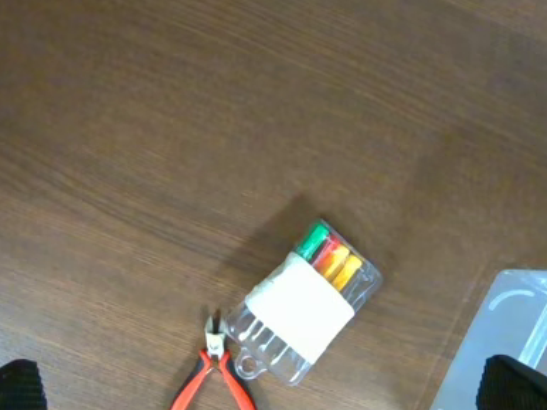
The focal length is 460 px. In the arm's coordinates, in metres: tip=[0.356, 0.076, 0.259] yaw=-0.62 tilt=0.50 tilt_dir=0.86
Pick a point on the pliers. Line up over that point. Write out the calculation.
Pliers: pixel (214, 352)
Spot straight below the gripper: (246, 277)
Gap right in the picture ~ -0.024 m
Gap up in the picture ~ -0.056 m
Picture right, in the arm's axes = (cos(yaw), sin(yaw)) = (cos(-0.62), sin(-0.62)) = (0.814, -0.581)
Picture up, in the arm's axes = (-sin(yaw), cos(yaw)) = (0.581, 0.814)
Move = gap right * picture right + gap up * picture up = -0.024 * (0.814, -0.581) + (-0.056) * (0.581, 0.814) = (-0.052, -0.032) m
Goal = tip + move = (0.356, 0.076) + (-0.052, -0.032) = (0.304, 0.044) m
Distance to move = sqrt((-0.052)**2 + (-0.032)**2) = 0.061 m
Lined up before moving (within 0.02 m)? 0.061 >= 0.02, so no
